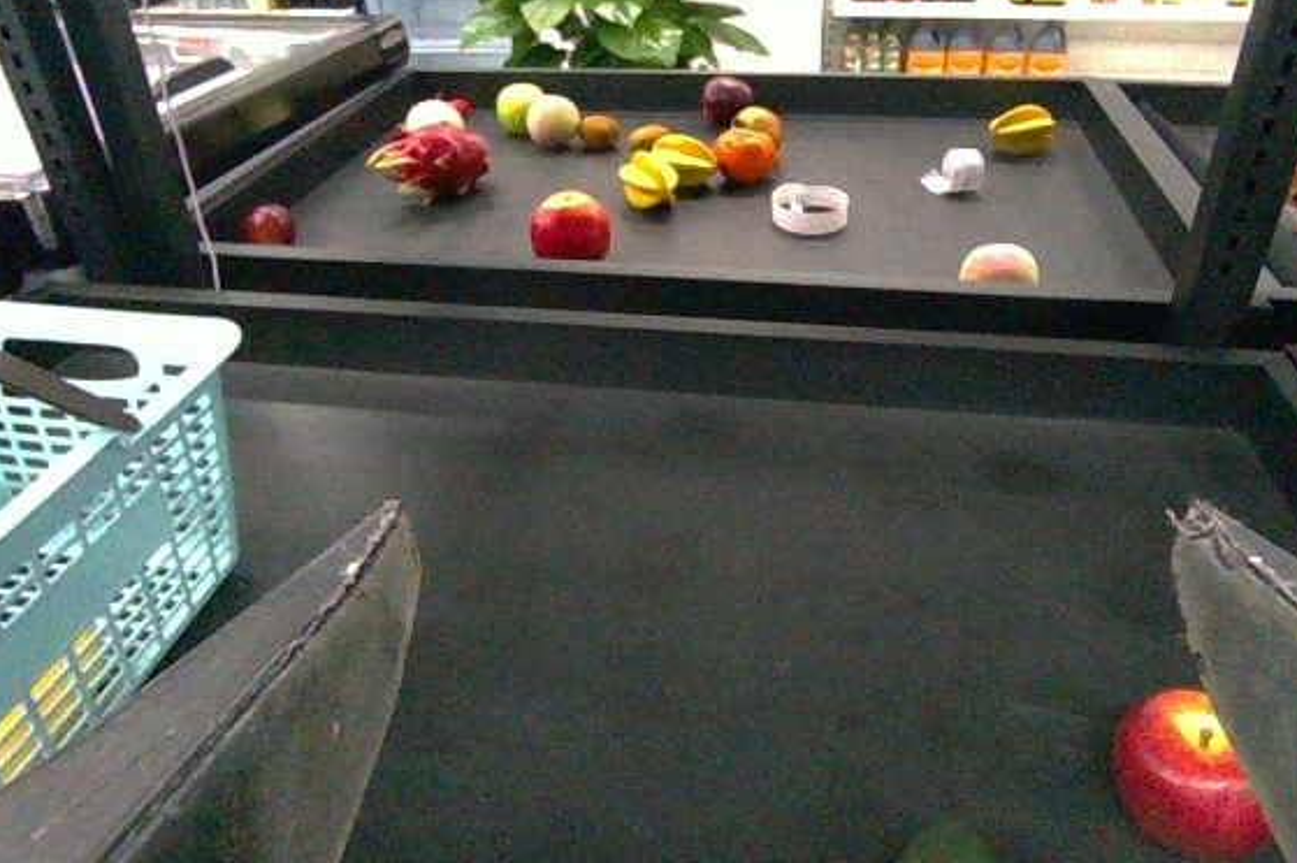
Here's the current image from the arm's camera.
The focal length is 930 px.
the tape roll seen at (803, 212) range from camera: 1154 millimetres.
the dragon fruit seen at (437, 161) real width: 90 millimetres.
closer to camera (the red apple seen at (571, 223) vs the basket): The basket.
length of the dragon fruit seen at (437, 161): 135 millimetres.
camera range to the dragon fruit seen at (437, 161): 1202 millimetres.
